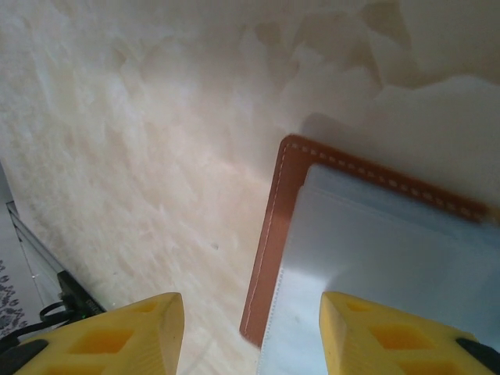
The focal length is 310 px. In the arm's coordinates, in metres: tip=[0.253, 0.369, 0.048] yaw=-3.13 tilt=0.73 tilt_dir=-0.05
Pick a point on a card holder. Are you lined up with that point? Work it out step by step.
Card holder: pixel (270, 233)
Where the gripper would land if lowered straight down: (290, 273)
Gap right in the picture ≈ -0.015 m
Gap up in the picture ≈ 0.007 m
Picture right, in the arm's axes = (cos(yaw), sin(yaw)) = (cos(-3.13), sin(-3.13)) = (-1.000, -0.012)
Picture up, in the arm's axes = (-sin(yaw), cos(yaw)) = (0.012, -1.000)
Move = gap right × picture right + gap up × picture up = -0.015 × (-1.000, -0.012) + 0.007 × (0.012, -1.000) = (0.015, -0.007) m
New position = tip + move = (0.253, 0.369) + (0.015, -0.007) = (0.268, 0.362) m
Distance to move = √(0.015² + (-0.007)²) = 0.017 m
Lined up (within 0.02 m)? 0.017 < 0.02, so yes
